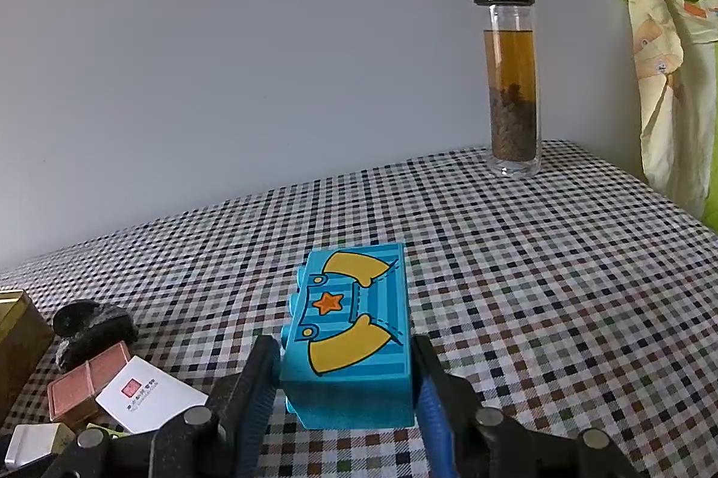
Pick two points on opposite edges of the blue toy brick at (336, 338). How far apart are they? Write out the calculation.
Physical size ≈ 3.8 cm
Opposite edges: (283, 341), (409, 335)
Apparent size = √((409 − 283)² + (341 − 335)²) = 126 px
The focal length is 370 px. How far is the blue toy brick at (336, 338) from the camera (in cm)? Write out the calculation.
Depth = focal length × physical size / apparent size = 370 × 3.8 / 126 = 11.2 cm
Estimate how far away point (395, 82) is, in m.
0.381
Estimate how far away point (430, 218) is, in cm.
30.9
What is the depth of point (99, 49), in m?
0.320
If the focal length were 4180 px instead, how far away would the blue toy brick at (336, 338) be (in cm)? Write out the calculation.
Depth = focal length × physical size / apparent size = 4180 × 3.8 / 126 = 126.1 cm
